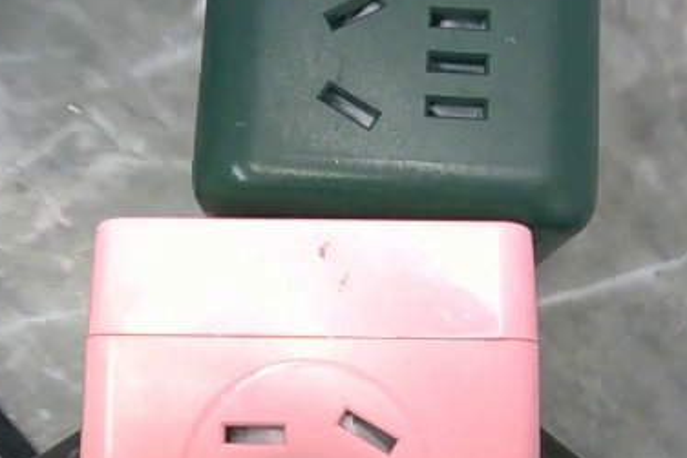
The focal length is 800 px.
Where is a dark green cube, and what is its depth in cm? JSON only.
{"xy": [393, 57], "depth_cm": 11.3}
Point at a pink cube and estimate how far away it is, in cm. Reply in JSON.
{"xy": [304, 451], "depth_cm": 10.1}
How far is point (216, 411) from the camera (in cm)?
10.2
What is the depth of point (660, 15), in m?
0.194
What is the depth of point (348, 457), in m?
0.101
